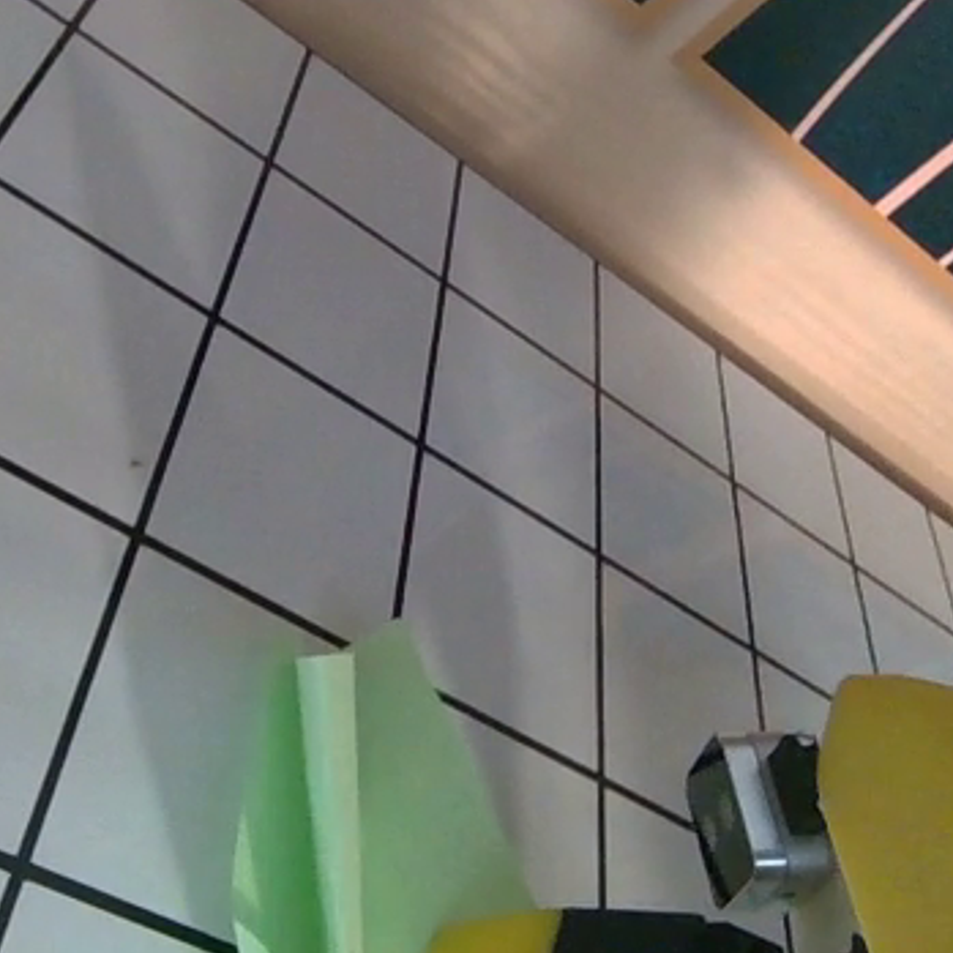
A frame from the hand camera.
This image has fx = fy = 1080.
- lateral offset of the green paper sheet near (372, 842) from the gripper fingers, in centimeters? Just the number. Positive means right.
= +0.9
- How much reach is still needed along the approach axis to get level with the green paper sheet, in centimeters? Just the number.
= 15.0
